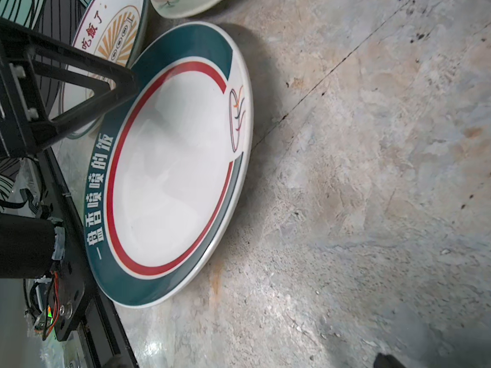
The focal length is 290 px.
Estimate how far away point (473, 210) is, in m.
0.107
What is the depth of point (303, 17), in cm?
17.5
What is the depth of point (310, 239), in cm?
14.6
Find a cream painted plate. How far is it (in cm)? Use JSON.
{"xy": [168, 161], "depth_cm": 23.4}
